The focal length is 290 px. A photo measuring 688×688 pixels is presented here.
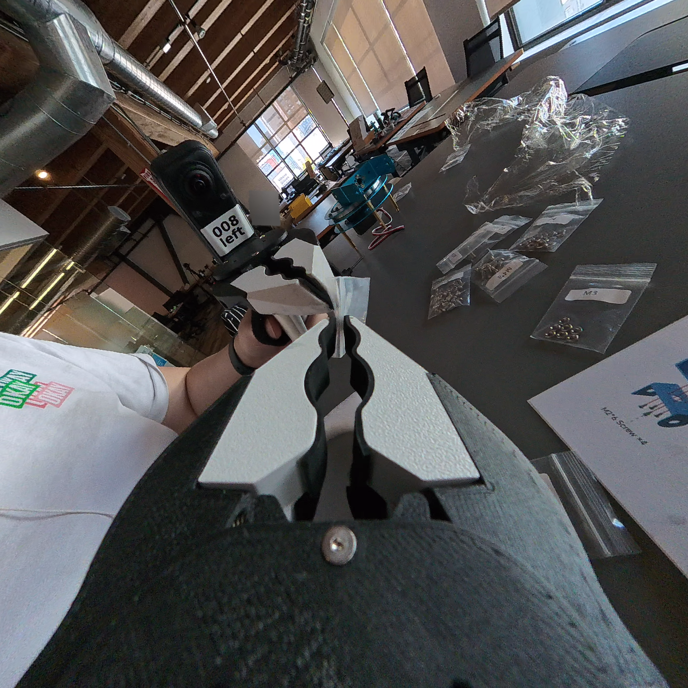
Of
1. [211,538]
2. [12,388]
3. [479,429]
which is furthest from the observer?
[12,388]

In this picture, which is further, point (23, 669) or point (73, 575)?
point (73, 575)

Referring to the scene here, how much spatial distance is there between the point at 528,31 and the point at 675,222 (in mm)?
5499

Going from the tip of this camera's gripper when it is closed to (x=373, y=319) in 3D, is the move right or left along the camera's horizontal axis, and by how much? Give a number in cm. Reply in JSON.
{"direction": "right", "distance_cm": 3.5}

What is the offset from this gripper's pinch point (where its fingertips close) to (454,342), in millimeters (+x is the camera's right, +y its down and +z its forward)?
(90, 12, 76)

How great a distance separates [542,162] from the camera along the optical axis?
0.992 ft

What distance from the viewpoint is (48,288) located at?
3.740 metres

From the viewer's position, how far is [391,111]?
3.908m

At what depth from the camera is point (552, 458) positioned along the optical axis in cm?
14.0

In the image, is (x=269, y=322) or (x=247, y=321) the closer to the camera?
(x=269, y=322)

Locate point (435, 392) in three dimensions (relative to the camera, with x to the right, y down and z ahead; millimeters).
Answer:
(28, 15, 88)

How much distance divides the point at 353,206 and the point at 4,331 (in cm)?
536.5

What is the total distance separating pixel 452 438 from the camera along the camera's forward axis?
0.074 metres

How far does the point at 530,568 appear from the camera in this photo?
0.050m

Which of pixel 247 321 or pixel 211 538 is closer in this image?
pixel 211 538

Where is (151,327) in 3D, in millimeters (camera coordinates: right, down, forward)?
(-2431, -206, 3643)

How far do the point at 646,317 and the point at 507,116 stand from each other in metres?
0.455

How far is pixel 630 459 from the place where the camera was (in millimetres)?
123

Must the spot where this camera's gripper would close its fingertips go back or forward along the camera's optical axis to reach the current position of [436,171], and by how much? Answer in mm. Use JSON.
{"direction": "forward", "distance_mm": 364}

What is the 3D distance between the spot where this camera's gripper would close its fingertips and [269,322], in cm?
8.1

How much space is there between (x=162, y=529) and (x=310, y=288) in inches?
4.69

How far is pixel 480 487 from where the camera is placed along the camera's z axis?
6.3 centimetres

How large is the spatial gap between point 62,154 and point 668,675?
6.404 meters

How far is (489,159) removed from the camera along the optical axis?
40.7 cm

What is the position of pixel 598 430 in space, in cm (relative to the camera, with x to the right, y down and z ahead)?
(12.0, 4.1, 13.6)

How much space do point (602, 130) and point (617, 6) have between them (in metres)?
4.334

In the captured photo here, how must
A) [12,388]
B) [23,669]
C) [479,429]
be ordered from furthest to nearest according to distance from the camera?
[12,388] > [23,669] > [479,429]
